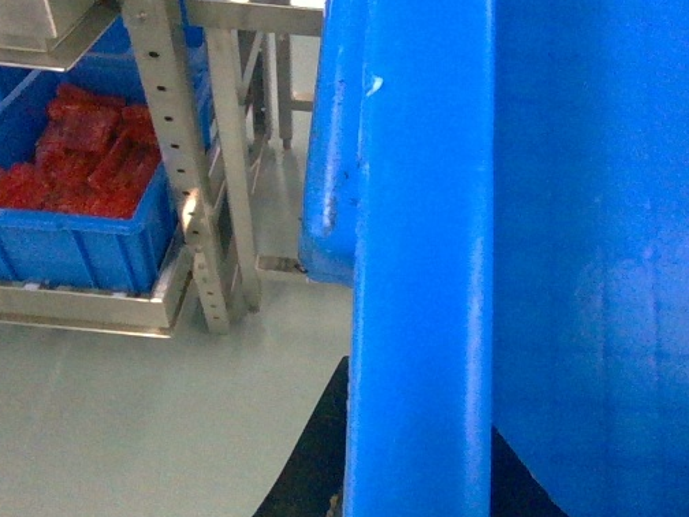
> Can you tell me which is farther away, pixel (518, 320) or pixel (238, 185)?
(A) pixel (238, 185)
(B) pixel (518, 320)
(A)
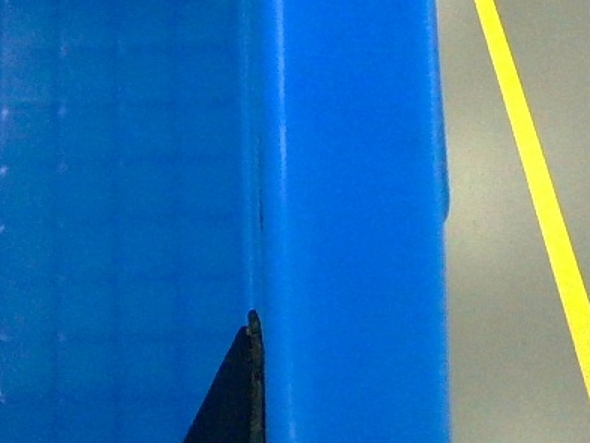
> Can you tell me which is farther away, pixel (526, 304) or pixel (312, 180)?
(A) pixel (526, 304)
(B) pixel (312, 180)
(A)
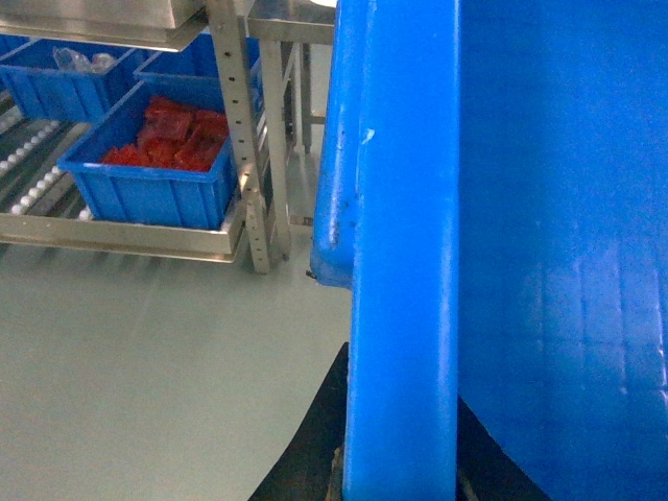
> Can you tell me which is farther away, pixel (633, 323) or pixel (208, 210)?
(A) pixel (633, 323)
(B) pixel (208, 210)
(B)
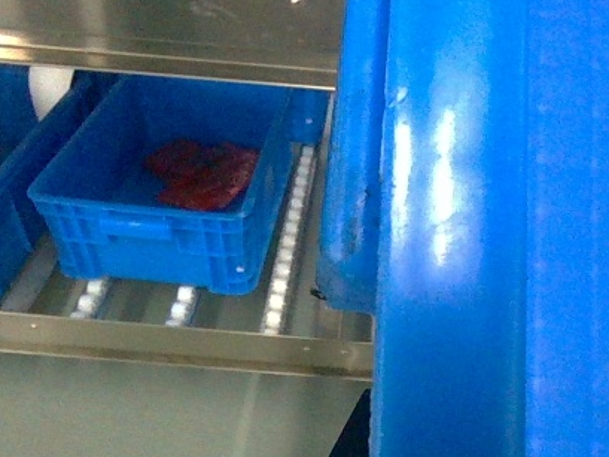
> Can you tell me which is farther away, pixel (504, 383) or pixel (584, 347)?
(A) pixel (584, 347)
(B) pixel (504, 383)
(A)
